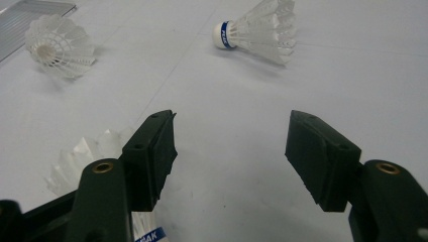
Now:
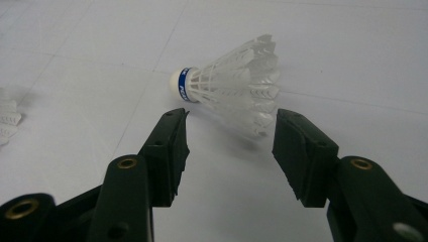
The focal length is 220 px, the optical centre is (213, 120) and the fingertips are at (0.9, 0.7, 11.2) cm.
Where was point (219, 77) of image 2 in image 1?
[251, 24]
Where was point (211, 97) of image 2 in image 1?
[246, 41]
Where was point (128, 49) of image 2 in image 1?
[179, 22]
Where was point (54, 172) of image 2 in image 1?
[117, 92]
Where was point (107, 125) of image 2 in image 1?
[160, 65]
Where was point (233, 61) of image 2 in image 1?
[261, 11]
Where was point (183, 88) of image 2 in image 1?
[224, 34]
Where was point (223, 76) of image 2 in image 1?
[254, 23]
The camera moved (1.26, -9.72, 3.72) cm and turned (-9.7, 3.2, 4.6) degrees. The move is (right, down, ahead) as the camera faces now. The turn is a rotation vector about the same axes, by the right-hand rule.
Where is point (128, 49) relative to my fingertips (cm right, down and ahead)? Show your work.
In image 1: (179, 22)
Lens distortion: small
Without the rotation = (179, 22) rotated by (9.7, -3.2, -4.6) degrees = (152, -24)
Shift in y = -24 − 49 = -73 px
Pixels from centre = -24 − 120 = -144 px
Depth = (focal length × move down − pixels from centre × move ahead) / shift = (220 × (-9.72) − (-144) × 3.72) / (-73) = (-2138.4 − (-535.68)) / (-73) = -1602.72 / (-73) = 22.0 cm
Right of the camera = (x − centre x) × depth / focal length = (128 − 213) × 22.0 / 220 = -8.5 cm
Down from the camera = (y − centre y) × depth / focal length = (49 − 120) × 22.0 / 220 = -7.1 cm
Offset = (right, down, depth) − fingertips = (-8.5, -7.1, 22.0) − (0.9, 0.7, 11.2) = (-9.4, -7.8, 10.8) cm
Between the fingers? no
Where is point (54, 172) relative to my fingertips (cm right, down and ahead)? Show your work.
In image 1: (117, 92)
Lens distortion: small
Without the rotation = (117, 92) rotated by (9.7, -3.2, -4.6) degrees = (95, 61)
Shift in y = 61 − 172 = -111 px
Pixels from centre = 61 − 120 = -59 px
Depth = (focal length × move down − pixels from centre × move ahead) / shift = (220 × (-9.72) − (-59) × 3.72) / (-111) = (-2138.4 − (-219.48)) / (-111) = -1918.92 / (-111) = 17.3 cm
Right of the camera ≈ -12.7 cm
Down from the camera ≈ 4.1 cm
Offset = (right, down, depth) − fingertips = (-12.7, 4.1, 17.3) − (0.9, 0.7, 11.2) = (-13.6, 3.4, 6.1) cm
Between the fingers? no
